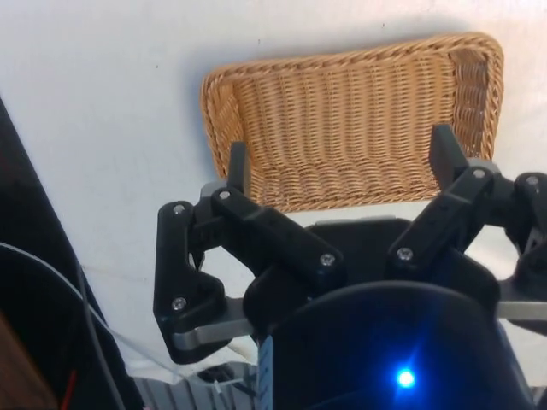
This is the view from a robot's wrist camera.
### What's the depth to the wicker basket at pixel 354,120?
It's 59.3 cm away.

### Need depth of the surface at 530,170 from the camera.
64.6 cm.

### Find the distance between the surface at 332,173 and the camera.
The depth is 63.0 cm.

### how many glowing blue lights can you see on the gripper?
just one

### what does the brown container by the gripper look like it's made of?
woven wicker

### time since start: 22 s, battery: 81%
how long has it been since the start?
it's been 22 seconds since the start.

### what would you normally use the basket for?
holding or storing things

